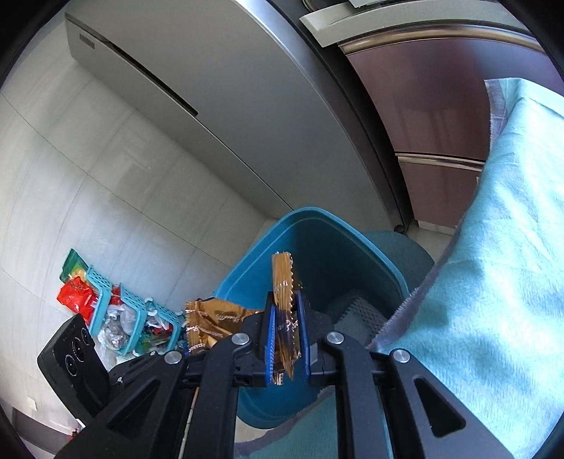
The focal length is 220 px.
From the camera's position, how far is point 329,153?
0.54m

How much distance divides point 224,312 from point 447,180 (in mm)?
618

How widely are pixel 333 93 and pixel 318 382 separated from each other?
50.3 cm

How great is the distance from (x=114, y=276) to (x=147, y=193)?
52.1 centimetres

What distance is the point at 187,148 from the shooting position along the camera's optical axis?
3.411 feet

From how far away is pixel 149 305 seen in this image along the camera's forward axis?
1035mm

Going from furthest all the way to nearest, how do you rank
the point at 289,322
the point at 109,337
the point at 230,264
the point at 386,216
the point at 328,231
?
the point at 230,264
the point at 109,337
the point at 386,216
the point at 328,231
the point at 289,322

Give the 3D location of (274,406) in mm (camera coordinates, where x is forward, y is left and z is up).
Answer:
(184, 10, -171)

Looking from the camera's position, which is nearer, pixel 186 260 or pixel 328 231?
pixel 328 231

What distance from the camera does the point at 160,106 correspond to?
69.0cm

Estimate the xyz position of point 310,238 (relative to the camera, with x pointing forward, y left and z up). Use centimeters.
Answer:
(26.9, -3.3, 0.9)

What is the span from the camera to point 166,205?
109.5 cm

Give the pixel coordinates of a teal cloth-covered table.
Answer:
(500, 254)

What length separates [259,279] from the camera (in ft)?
0.95

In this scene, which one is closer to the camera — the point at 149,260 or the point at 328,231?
the point at 328,231

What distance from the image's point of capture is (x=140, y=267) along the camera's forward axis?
42.01 inches

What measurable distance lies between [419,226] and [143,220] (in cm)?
136.0

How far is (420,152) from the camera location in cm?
44.5
